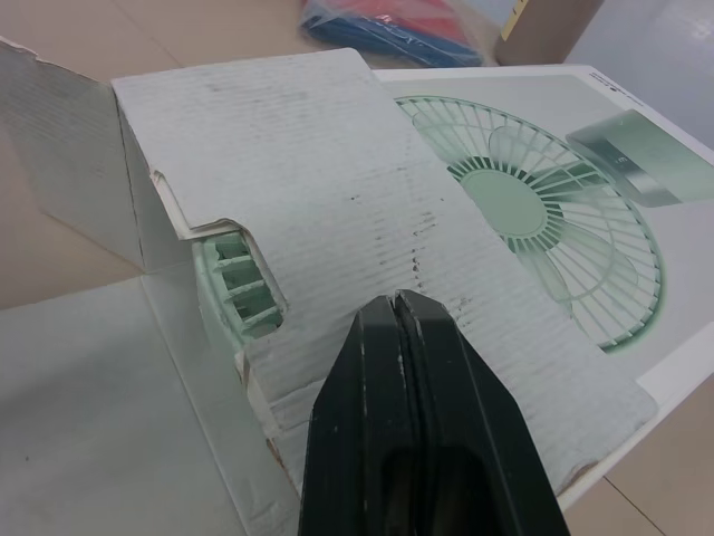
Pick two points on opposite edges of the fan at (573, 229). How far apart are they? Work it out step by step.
Actual span ≈ 10.6 cm
Endpoints: (463, 100), (650, 319)
Span in the image = sqrt((650 - 463)^2 + (319 - 100)^2) = 288 px
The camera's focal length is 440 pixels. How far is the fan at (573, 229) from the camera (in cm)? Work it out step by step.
Distance from the camera = focal length * actual span / span in the image = 440 * 10.6 / 288 = 16.2 cm
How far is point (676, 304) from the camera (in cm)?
13.6
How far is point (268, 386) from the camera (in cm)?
8.8
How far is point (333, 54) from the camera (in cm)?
15.2
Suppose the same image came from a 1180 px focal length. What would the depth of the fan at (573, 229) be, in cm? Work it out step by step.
Distance from the camera = focal length * actual span / span in the image = 1180 * 10.6 / 288 = 43.4 cm
